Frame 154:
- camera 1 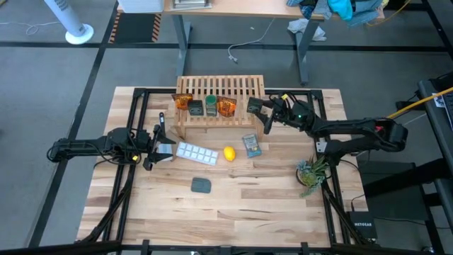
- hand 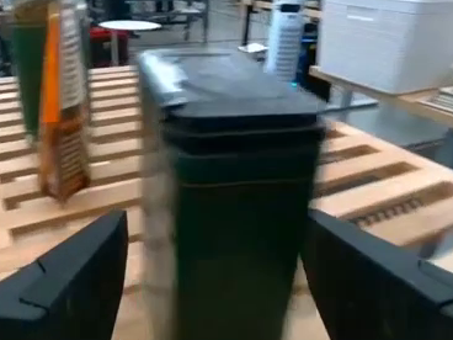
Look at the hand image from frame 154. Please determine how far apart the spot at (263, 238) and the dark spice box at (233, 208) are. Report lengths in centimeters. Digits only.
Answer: 1.1
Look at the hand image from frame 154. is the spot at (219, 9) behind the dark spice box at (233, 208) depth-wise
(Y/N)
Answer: Y
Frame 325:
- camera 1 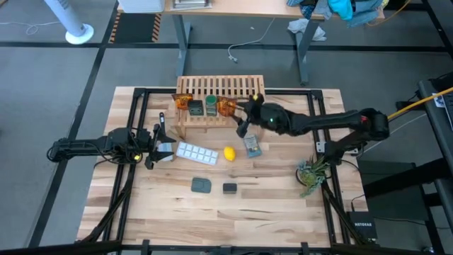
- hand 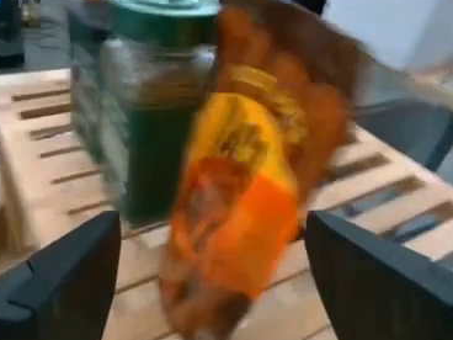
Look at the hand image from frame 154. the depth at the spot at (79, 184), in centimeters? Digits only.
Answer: 19.0
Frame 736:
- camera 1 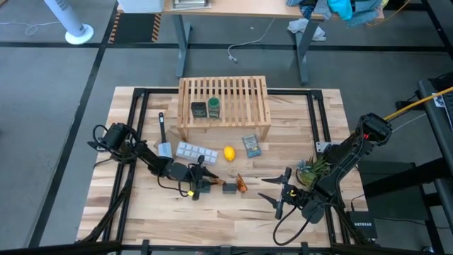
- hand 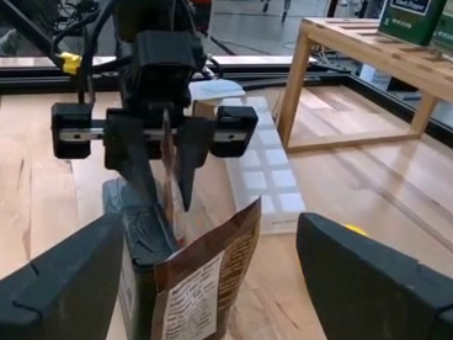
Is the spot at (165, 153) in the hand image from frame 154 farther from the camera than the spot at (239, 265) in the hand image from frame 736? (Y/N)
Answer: N
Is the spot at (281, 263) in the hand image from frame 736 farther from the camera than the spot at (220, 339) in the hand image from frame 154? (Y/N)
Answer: Y
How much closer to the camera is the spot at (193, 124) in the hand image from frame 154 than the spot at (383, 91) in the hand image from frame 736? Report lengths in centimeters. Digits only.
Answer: 67.7
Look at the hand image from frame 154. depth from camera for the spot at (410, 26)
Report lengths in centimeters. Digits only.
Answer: 91.0
